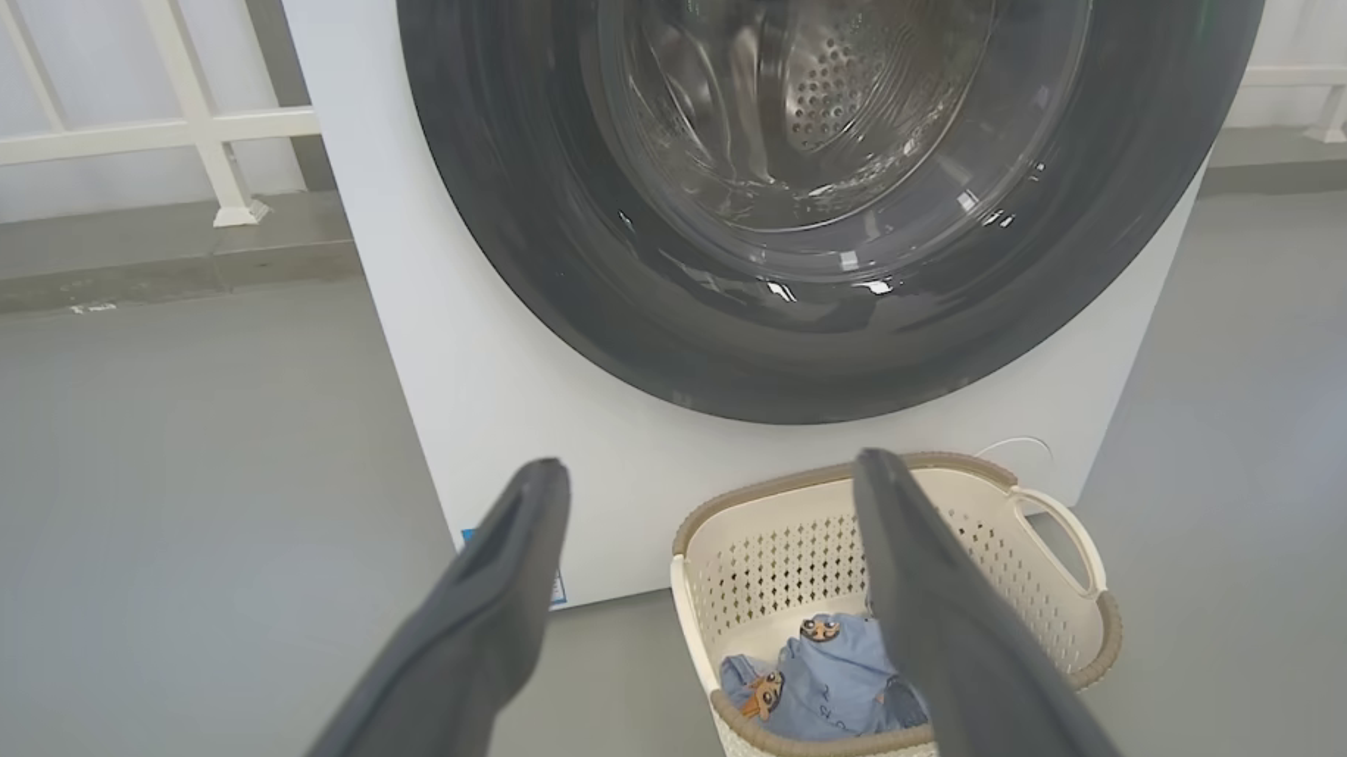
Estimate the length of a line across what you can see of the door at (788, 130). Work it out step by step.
Physical span ≈ 46.4 cm
Endpoints: (421, 130), (1218, 130)
Span in pixels = 1218 - 421 = 797 px
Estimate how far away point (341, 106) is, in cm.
36.7
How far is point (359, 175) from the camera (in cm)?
38.7
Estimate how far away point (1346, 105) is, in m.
1.45
